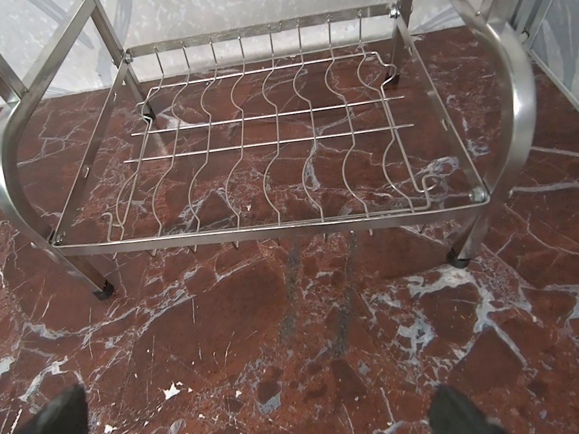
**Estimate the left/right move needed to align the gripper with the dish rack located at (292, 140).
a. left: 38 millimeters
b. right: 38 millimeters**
b.

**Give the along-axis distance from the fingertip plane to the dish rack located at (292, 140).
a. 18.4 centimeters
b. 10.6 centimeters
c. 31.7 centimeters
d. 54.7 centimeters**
c.

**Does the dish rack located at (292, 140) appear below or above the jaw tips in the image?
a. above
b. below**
a.

